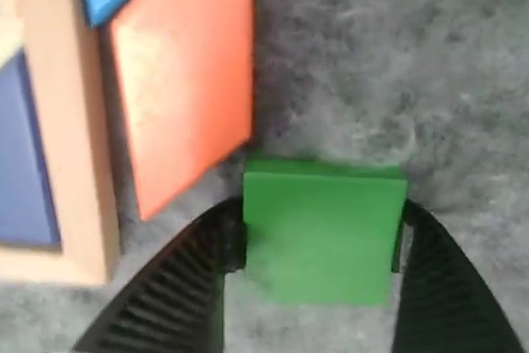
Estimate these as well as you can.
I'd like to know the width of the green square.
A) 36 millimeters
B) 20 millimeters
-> A
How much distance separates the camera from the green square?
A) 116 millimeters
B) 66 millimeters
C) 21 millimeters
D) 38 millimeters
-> A
